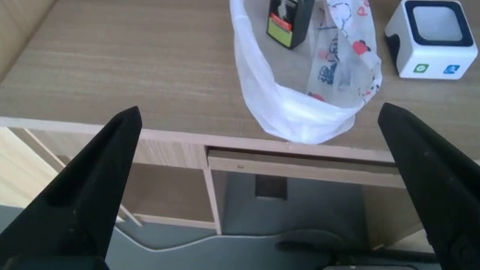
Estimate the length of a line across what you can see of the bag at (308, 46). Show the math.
True size ≈ 21.4 cm
Edges: (235, 53), (375, 40)
Size in pixels = √((375 - 235)² + (53 - 40)²) = 141 px
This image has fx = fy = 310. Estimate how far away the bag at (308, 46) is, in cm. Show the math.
Depth = focal length × true size / size in pixels = 310 × 21.4 / 141 = 47.0 cm
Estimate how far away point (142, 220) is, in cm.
105.1
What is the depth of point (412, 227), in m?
0.788
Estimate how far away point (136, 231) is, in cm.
106.7
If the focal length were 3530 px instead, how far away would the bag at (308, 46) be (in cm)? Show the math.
Depth = focal length × true size / size in pixels = 3530 × 21.4 / 141 = 535.8 cm
